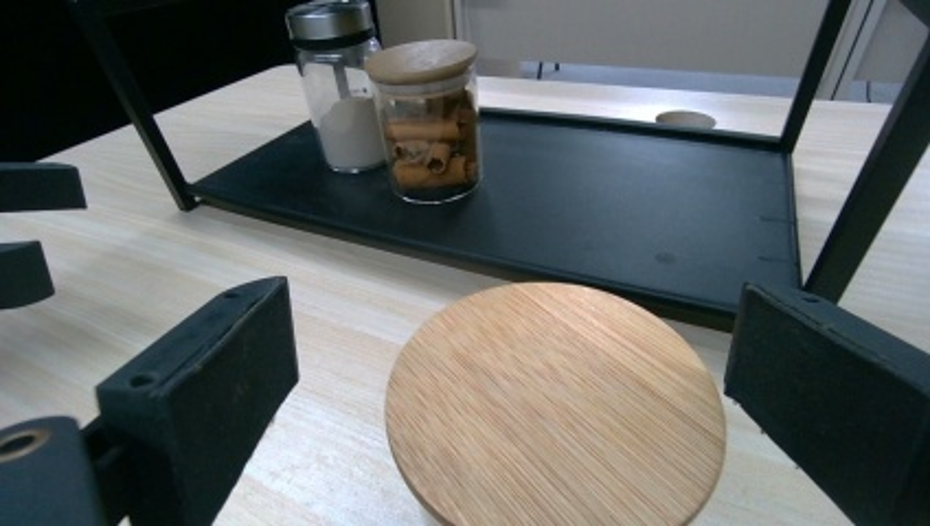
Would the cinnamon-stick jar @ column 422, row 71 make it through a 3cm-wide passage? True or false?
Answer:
False
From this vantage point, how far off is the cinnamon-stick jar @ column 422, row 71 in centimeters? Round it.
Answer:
Maybe 27cm.
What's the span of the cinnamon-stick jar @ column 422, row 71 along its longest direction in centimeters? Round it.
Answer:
Roughly 10cm.
